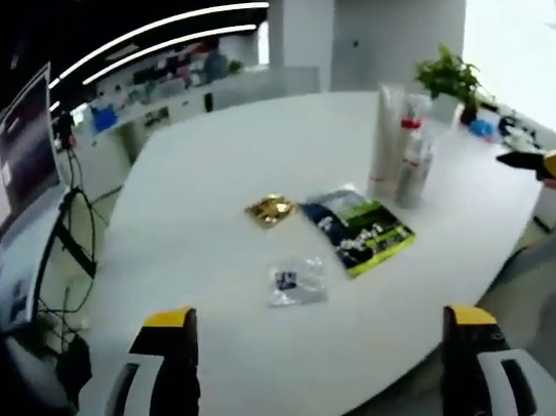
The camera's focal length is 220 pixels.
From where the picture was taken, the tabletop at (199,201) is about 38.7 cm away.
Seen from the camera, of the spot at (384,370) and the spot at (373,287) the further one is the spot at (373,287).
The distance between the lens and the spot at (335,331) is 18.5 cm.
From where the picture was taken, the spot at (269,248) is about 28.1 cm away.
